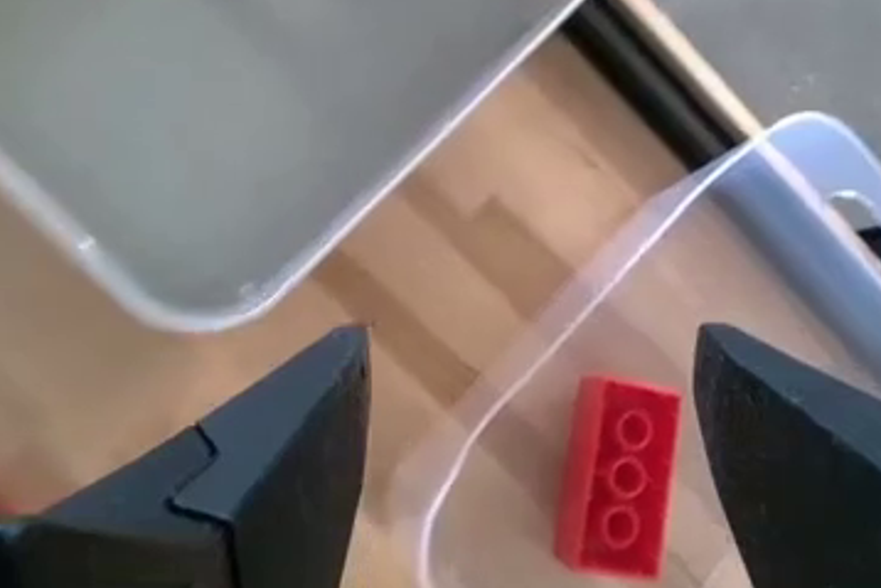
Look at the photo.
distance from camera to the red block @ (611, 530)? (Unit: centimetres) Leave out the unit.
27.2
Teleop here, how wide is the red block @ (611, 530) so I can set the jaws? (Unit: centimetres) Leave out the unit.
3.7
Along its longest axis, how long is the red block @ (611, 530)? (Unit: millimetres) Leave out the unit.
63
